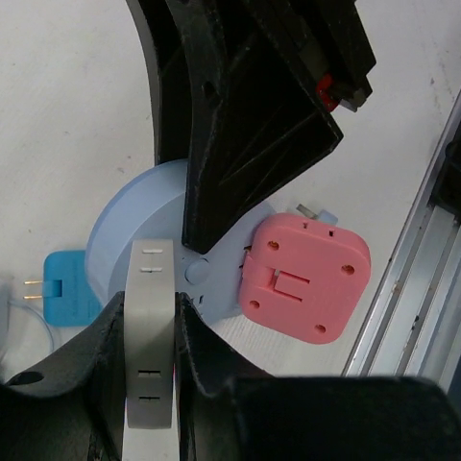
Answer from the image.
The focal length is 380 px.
**Question:** Can you confirm whether the pink plug at (306, 266) is narrower than 14 cm? Return a boolean.
**Answer:** True

**Question:** Taking the pink plug at (306, 266) as the fixed target, in which direction, right or left, must the blue plug at (71, 304) travel within the frame?
**Answer:** right

**Question:** To get the pink plug at (306, 266) over to the blue plug at (71, 304), would it have to move closer to the camera or farther from the camera?
**Answer:** farther

